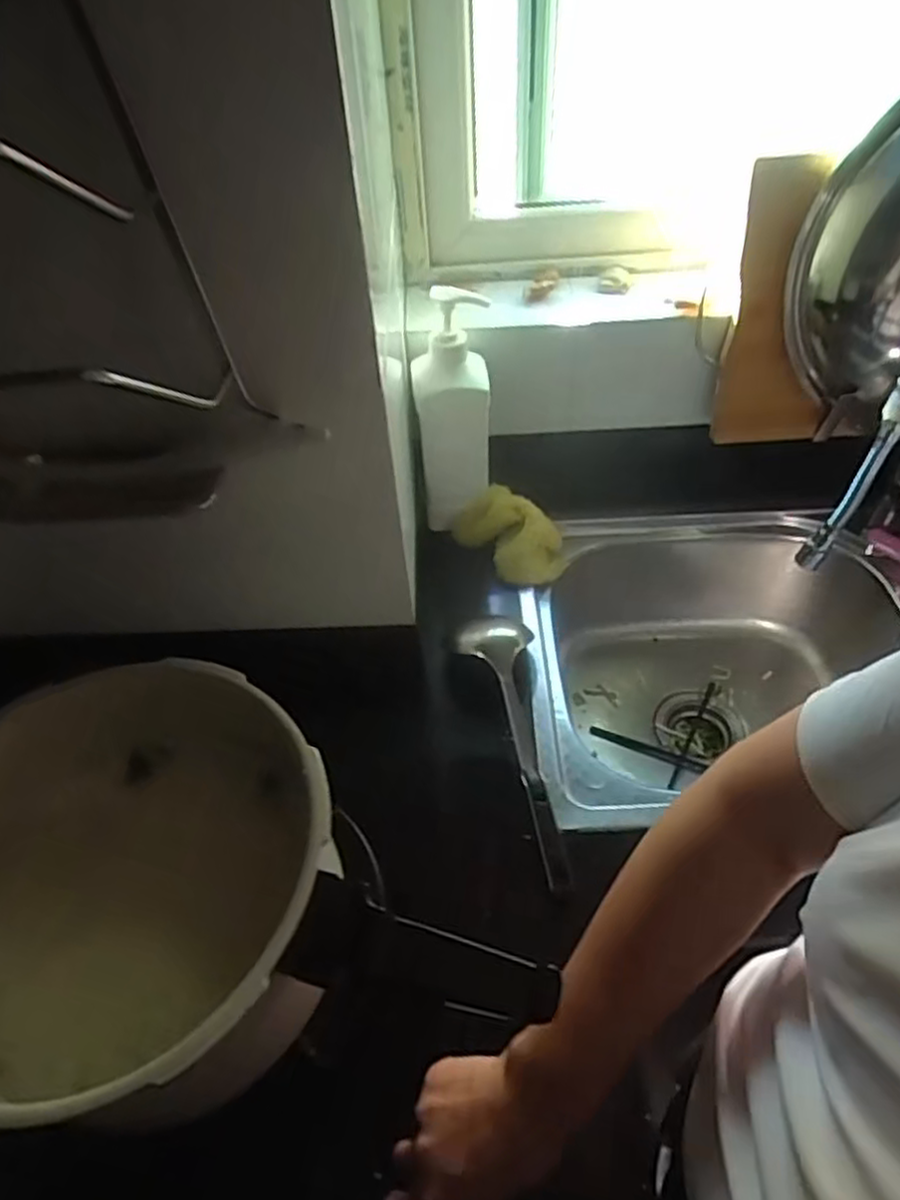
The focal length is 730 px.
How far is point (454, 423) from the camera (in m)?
0.767
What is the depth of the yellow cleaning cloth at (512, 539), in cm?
84.2
